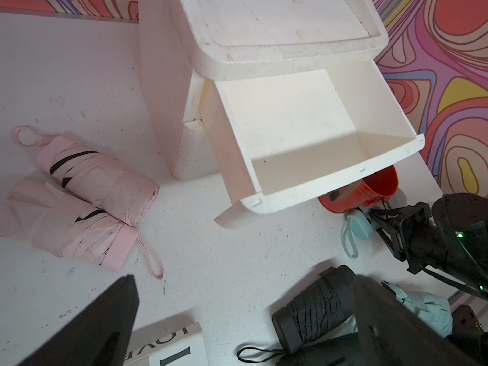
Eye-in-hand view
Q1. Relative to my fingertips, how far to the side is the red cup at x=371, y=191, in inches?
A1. 8.6 in to the right

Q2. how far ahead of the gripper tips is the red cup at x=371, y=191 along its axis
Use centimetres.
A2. 26.5 cm

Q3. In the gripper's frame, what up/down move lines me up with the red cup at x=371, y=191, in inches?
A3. 5.3 in down

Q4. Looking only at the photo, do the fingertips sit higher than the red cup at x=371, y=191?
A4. no

